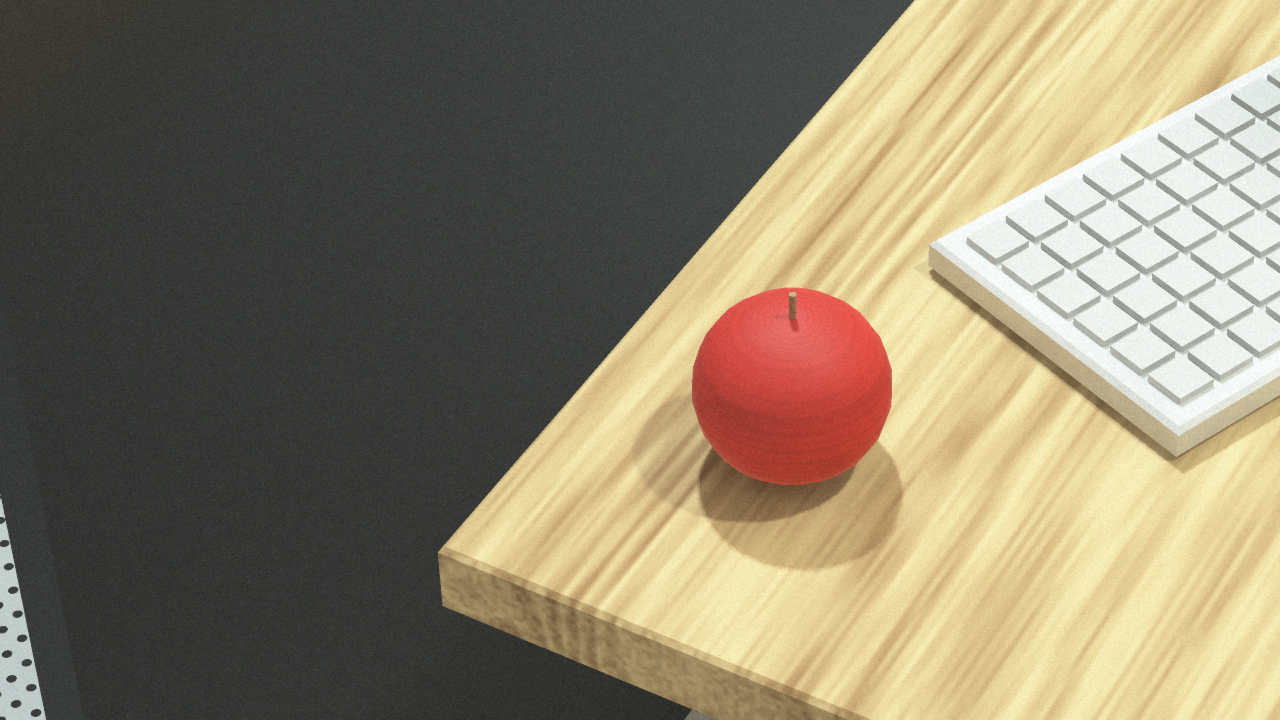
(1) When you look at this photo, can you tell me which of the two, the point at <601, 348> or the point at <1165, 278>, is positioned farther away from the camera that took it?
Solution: The point at <601, 348>
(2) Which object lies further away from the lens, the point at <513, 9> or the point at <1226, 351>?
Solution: The point at <513, 9>
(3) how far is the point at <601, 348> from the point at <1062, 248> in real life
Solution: ~0.4 m
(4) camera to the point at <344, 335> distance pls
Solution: ~1.5 m
